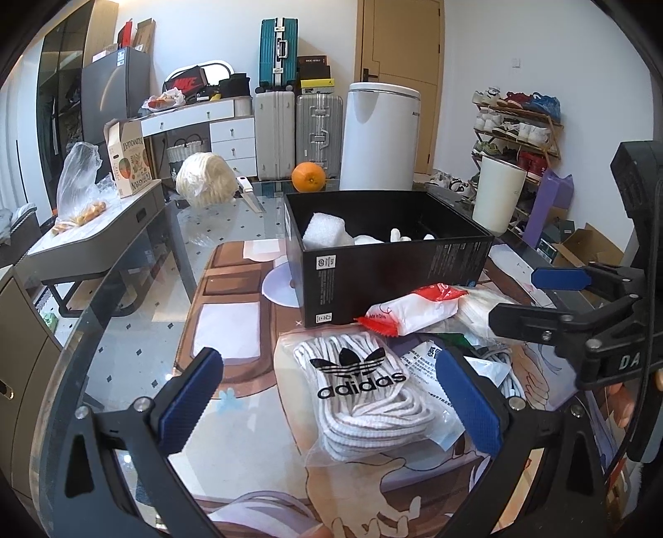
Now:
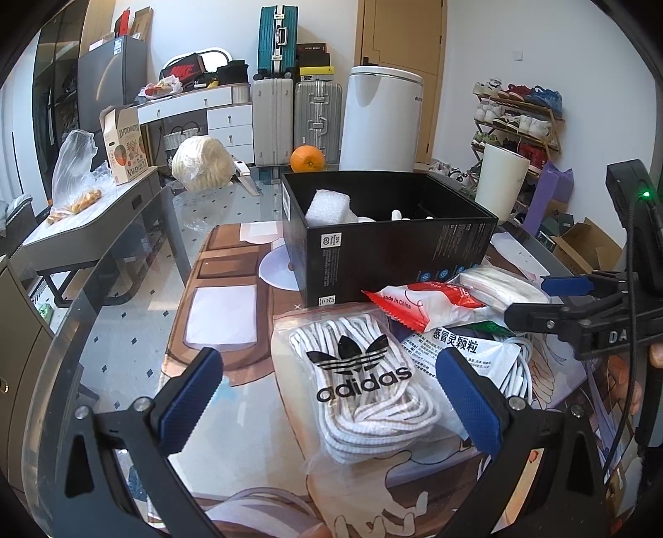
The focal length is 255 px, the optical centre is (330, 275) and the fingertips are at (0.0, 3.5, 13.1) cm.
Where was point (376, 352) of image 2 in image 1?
[374, 361]
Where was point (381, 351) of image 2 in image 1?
[378, 360]
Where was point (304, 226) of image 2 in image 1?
[300, 249]
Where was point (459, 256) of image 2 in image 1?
[455, 274]
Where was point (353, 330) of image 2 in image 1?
[353, 344]
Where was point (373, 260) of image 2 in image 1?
[367, 280]
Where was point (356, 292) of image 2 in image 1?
[352, 310]
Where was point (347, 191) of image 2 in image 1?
[342, 214]
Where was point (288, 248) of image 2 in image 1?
[290, 266]
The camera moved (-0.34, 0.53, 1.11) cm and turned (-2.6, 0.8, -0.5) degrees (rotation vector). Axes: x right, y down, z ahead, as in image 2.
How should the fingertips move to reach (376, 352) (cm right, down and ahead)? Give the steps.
In image 1: (374, 361)
Lens distortion: small
Corrected for the turn = (374, 361) rotated by (2.6, -0.8, 0.5) degrees = (369, 348)
Disparity in x = 369 − 376 = -7 px, too small to triangulate
Depth by eye ≈ 12.9 cm
Right of the camera ≈ 2.5 cm
Down from the camera ≈ 4.1 cm
Offset = (right, down, depth) − fingertips = (2.5, 4.1, 12.9) − (0.0, 3.5, 13.1) = (2.5, 0.6, -0.2) cm
Between the fingers? maybe
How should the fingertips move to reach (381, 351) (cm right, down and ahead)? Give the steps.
In image 1: (378, 360)
Lens distortion: small
Corrected for the turn = (378, 360) rotated by (2.6, -0.8, 0.5) degrees = (373, 348)
Disparity in x = 373 − 381 = -8 px, too small to triangulate
Depth by eye ≈ 12.9 cm
Right of the camera ≈ 2.7 cm
Down from the camera ≈ 4.1 cm
Offset = (right, down, depth) − fingertips = (2.7, 4.1, 12.9) − (0.0, 3.5, 13.1) = (2.7, 0.6, -0.2) cm
Between the fingers? maybe
